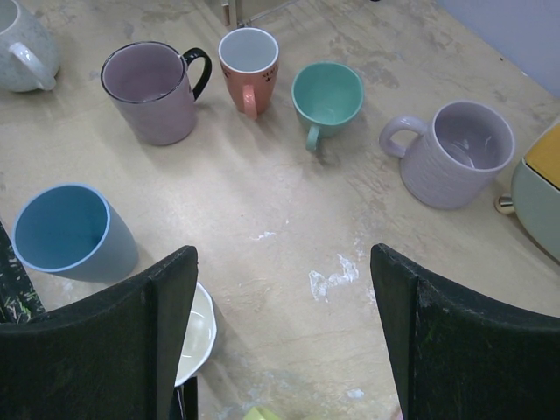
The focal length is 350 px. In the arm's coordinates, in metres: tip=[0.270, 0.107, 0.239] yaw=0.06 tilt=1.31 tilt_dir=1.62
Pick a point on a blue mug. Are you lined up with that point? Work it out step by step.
Blue mug: at (68, 234)
Spot straight below the gripper: (277, 318)
Offset right in the image ~ -0.204 m
Offset up in the image ~ 0.071 m
Image right, in the arm's axes = (cos(yaw), sin(yaw)) = (cos(0.06), sin(0.06)) = (0.998, 0.060)
Image up, in the arm's axes = (-sin(yaw), cos(yaw)) = (-0.060, 0.998)
Move = offset right * image right + offset up * image up = -0.204 * (0.998, 0.060) + 0.071 * (-0.060, 0.998) = (-0.208, 0.059) m
Target = tip + move = (0.270, 0.107) + (-0.208, 0.059) = (0.062, 0.166) m
Distance to move = sqrt((-0.208)**2 + 0.059**2) = 0.216 m
Lined up (within 0.02 m)? 0.216 >= 0.02, so no
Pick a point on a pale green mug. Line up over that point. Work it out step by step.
Pale green mug: at (327, 89)
Spot straight below the gripper: (277, 318)
Offset right in the image ~ 0.063 m
Offset up in the image ~ 0.279 m
Image right, in the arm's axes = (cos(yaw), sin(yaw)) = (cos(0.06), sin(0.06)) = (0.998, 0.060)
Image up, in the arm's axes = (-sin(yaw), cos(yaw)) = (-0.060, 0.998)
Move = offset right * image right + offset up * image up = 0.063 * (0.998, 0.060) + 0.279 * (-0.060, 0.998) = (0.046, 0.282) m
Target = tip + move = (0.270, 0.107) + (0.046, 0.282) = (0.316, 0.389) m
Distance to move = sqrt(0.046**2 + 0.282**2) = 0.286 m
Lined up to begin with (within 0.02 m)? 0.286 >= 0.02, so no
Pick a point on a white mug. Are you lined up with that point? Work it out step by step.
White mug: at (30, 56)
Spot straight below the gripper: (277, 318)
Offset right in the image ~ -0.283 m
Offset up in the image ~ 0.275 m
Image right, in the arm's axes = (cos(yaw), sin(yaw)) = (cos(0.06), sin(0.06)) = (0.998, 0.060)
Image up, in the arm's axes = (-sin(yaw), cos(yaw)) = (-0.060, 0.998)
Move = offset right * image right + offset up * image up = -0.283 * (0.998, 0.060) + 0.275 * (-0.060, 0.998) = (-0.299, 0.257) m
Target = tip + move = (0.270, 0.107) + (-0.299, 0.257) = (-0.029, 0.364) m
Distance to move = sqrt((-0.299)**2 + 0.257**2) = 0.394 m
Lined up (within 0.02 m)? 0.394 >= 0.02, so no
